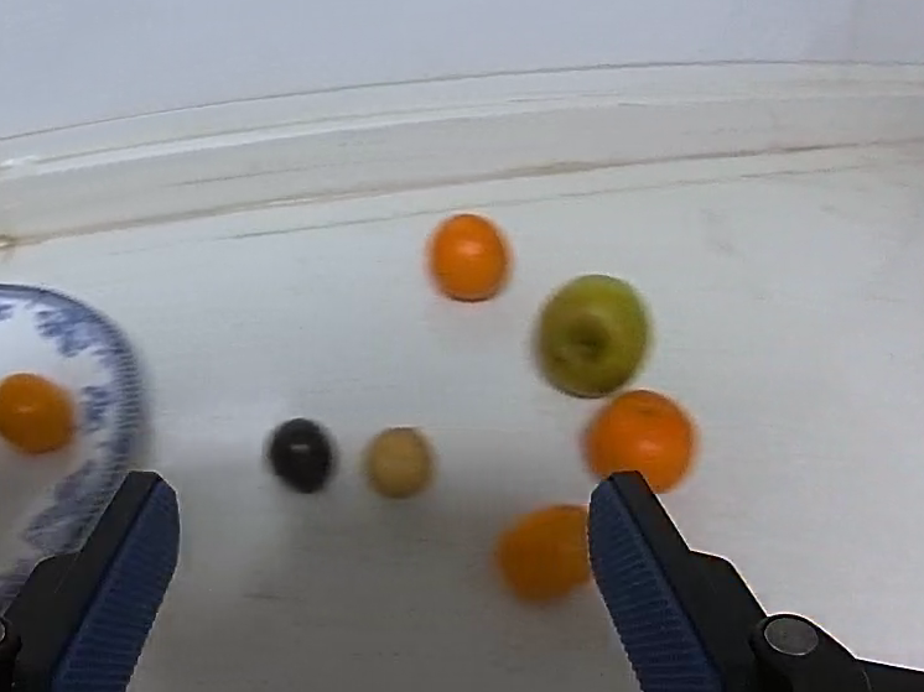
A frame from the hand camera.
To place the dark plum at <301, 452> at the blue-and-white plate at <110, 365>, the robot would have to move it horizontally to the left in the image.
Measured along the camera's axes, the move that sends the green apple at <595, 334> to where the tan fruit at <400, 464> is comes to 7.7 cm to the left, 4.4 cm down and 2.6 cm back.
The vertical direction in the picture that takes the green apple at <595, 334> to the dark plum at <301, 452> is down.
